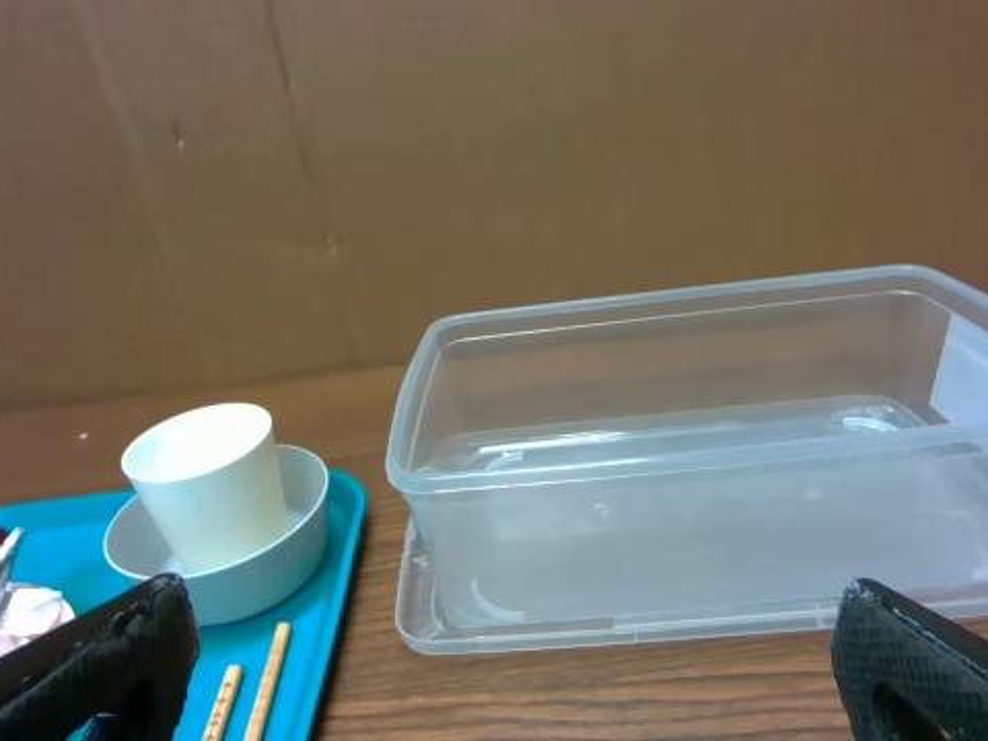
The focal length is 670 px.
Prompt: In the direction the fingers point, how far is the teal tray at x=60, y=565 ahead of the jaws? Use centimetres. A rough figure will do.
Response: Around 26 cm

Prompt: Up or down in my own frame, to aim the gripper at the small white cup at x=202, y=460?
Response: Down

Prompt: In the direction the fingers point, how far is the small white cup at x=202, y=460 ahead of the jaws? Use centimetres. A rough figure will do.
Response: Around 22 cm

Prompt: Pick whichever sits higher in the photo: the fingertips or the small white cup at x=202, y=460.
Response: The small white cup at x=202, y=460

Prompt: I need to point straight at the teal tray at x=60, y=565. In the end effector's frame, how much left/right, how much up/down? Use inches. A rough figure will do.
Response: Left: 11 in, down: 9 in

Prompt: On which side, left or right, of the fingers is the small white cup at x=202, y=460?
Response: Left

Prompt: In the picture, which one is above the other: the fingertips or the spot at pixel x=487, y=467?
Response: The spot at pixel x=487, y=467

